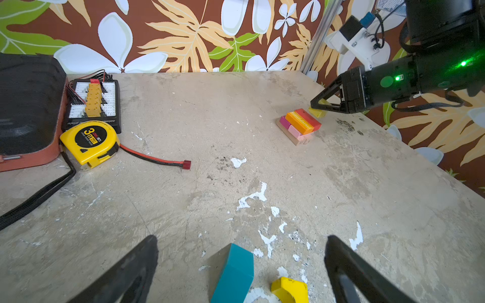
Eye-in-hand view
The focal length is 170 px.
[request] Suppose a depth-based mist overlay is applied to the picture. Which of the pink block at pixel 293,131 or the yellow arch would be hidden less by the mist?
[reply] the yellow arch
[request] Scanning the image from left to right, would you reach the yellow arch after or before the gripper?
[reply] after
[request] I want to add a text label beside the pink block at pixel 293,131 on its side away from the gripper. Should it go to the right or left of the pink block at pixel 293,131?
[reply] right
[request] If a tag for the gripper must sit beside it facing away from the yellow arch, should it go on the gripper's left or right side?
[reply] left
